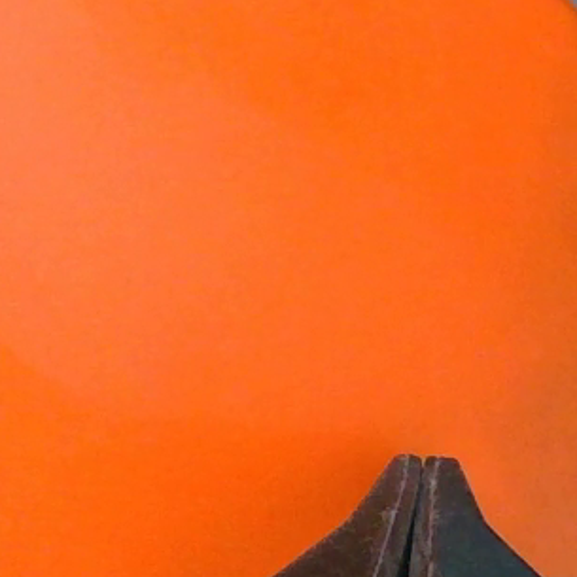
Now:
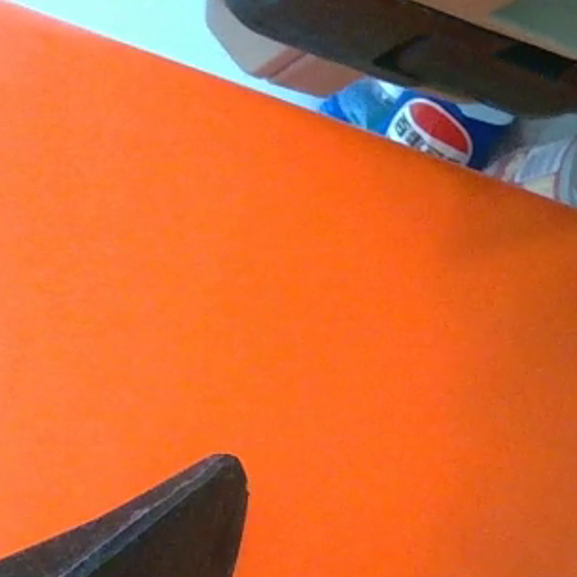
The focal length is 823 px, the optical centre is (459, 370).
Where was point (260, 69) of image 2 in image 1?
out of view
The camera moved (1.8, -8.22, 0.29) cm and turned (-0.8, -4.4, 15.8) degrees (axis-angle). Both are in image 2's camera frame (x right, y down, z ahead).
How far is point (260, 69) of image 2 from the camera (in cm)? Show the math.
In image 1: out of view, so can't triangulate
Estimated depth ≈ 25.1 cm
